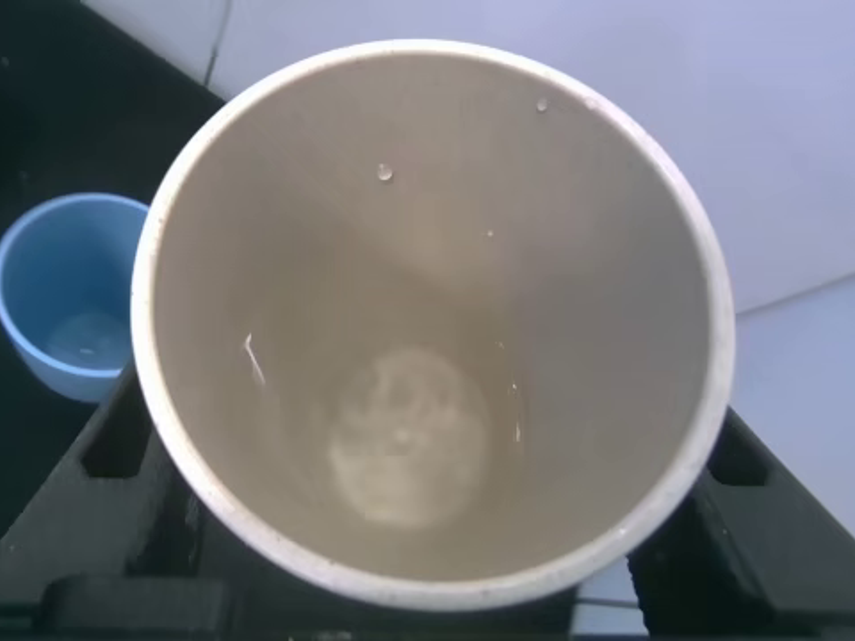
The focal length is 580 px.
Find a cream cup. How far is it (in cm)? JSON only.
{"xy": [430, 321], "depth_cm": 13.5}
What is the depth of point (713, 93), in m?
0.308
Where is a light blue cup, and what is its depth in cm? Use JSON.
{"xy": [72, 321], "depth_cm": 30.9}
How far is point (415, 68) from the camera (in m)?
0.090
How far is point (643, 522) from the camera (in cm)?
6.4
